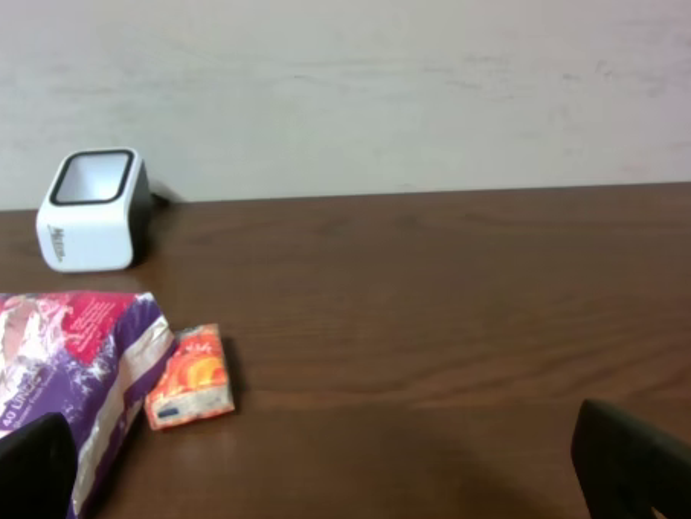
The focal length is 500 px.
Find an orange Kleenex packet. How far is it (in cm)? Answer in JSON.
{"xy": [188, 397], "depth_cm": 29.5}
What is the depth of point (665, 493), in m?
0.07
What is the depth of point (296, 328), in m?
0.39
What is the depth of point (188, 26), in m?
0.51
